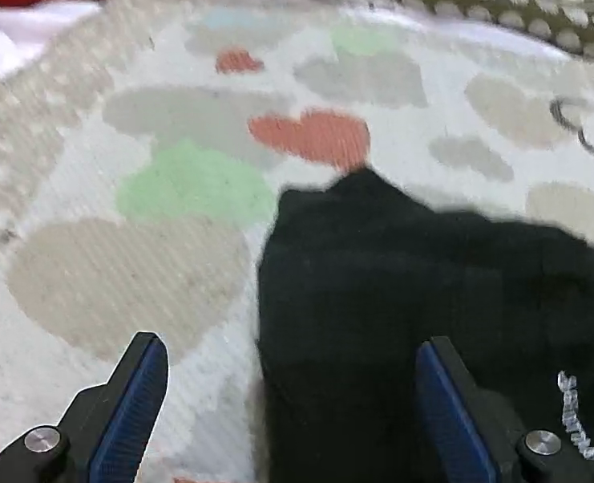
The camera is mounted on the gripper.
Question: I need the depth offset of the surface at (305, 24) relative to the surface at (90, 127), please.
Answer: 18.3 centimetres

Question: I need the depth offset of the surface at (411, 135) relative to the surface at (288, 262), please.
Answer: 17.4 centimetres

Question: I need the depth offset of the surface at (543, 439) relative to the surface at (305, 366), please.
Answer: -8.4 centimetres

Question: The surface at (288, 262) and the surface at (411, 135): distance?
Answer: 21.8 centimetres

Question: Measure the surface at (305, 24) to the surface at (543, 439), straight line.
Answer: 51.8 centimetres

